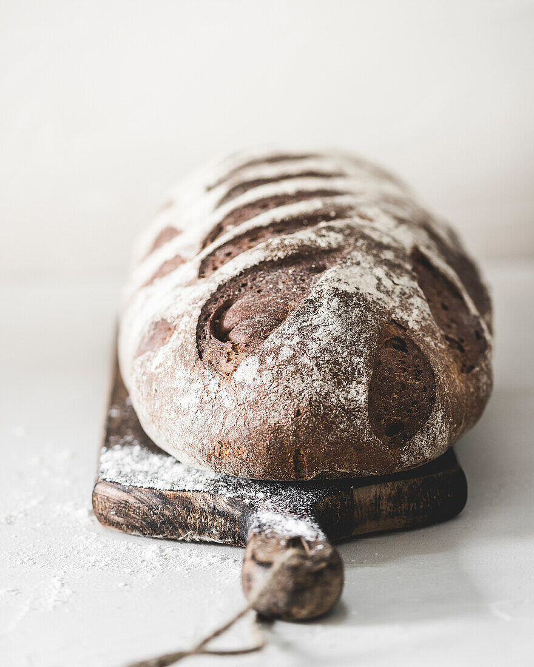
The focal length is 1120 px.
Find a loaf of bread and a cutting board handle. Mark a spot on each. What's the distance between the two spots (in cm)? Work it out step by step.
Loaf of bread: pixel (303, 321), depth ≈ 41.9 cm
Cutting board handle: pixel (292, 567), depth ≈ 36.1 cm
Offset across the image ≈ 8.0 cm
Depth offset = 41.9 - 36.1 = 5.8 cm
Straight-line distance = √(offset across the image² + depth offset²) = √(8.0² + 5.8²) = 9.9 cm
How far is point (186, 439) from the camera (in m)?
0.42
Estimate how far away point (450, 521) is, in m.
0.43
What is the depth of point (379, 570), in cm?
40.0
